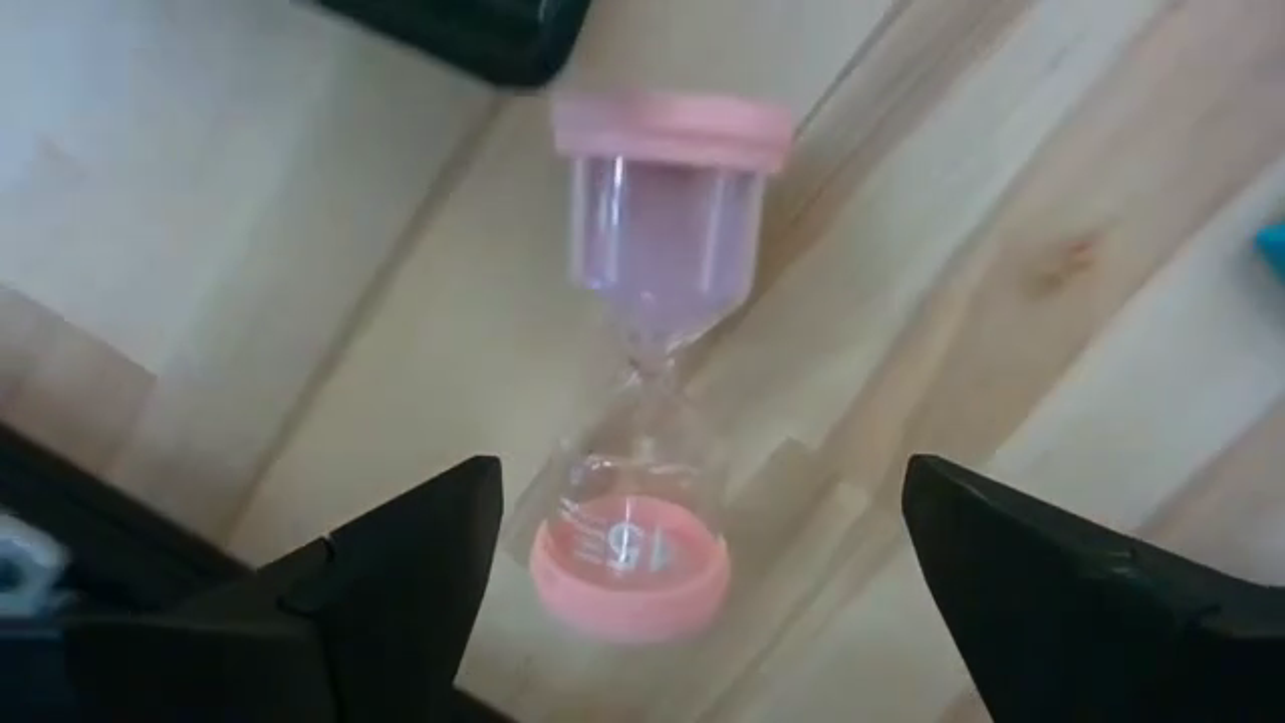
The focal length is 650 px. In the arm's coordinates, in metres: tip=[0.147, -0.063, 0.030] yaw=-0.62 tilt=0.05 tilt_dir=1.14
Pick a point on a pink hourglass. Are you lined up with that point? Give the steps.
Pink hourglass: at (647, 362)
Where the gripper would land: (694, 391)
Offset right in the picture ~ -0.011 m
Offset up in the picture ~ 0.007 m
Picture right, in the arm's axes = (cos(yaw), sin(yaw)) = (cos(-0.62), sin(-0.62)) = (0.814, -0.581)
Picture up, in the arm's axes = (-sin(yaw), cos(yaw)) = (0.581, 0.814)
Move = offset right * picture right + offset up * picture up = -0.011 * (0.814, -0.581) + 0.007 * (0.581, 0.814) = (-0.005, 0.012) m
Goal = tip + move = (0.147, -0.063) + (-0.005, 0.012) = (0.142, -0.051) m
Length of the move = sqrt((-0.005)**2 + 0.012**2) = 0.013 m
Lined up (within 0.02 m)? 0.013 < 0.02, so yes
